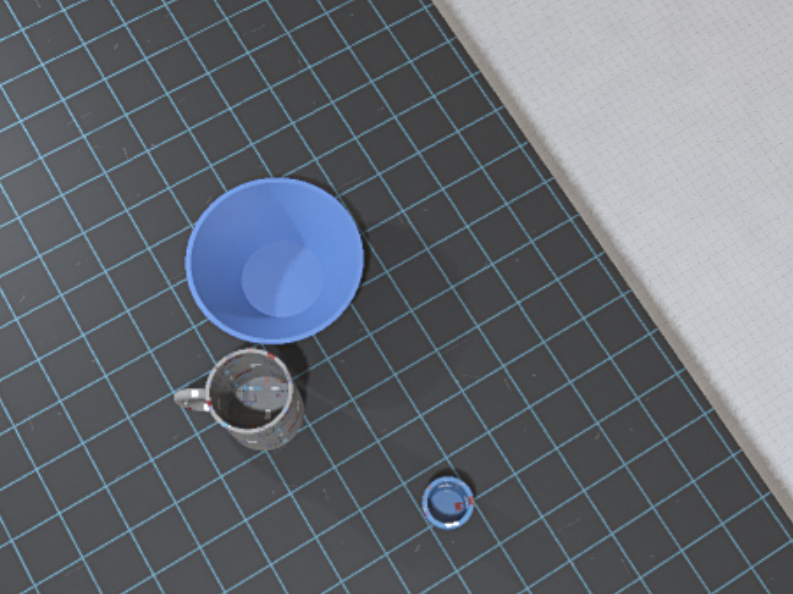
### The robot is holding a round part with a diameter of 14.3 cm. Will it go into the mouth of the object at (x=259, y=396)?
no

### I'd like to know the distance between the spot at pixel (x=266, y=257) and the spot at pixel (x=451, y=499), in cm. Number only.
30.5

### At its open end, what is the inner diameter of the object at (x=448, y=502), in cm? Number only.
3.8

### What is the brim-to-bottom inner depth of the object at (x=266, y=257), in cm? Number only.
5.5

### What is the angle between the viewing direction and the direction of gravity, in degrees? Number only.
18

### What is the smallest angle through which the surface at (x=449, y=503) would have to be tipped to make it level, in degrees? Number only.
1

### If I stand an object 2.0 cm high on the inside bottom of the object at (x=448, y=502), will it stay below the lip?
yes

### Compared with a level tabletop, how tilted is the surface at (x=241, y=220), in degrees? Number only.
55

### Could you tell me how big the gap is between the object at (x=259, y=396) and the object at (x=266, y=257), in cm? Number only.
1.5

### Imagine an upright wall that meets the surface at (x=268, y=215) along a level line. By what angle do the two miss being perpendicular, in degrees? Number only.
55

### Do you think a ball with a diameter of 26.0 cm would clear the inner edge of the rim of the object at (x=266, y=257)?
no

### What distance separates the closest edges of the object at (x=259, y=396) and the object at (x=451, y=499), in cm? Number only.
13.7

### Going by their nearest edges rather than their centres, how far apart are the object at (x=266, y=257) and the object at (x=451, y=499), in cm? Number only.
17.4

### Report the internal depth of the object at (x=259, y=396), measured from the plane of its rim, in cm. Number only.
9.2

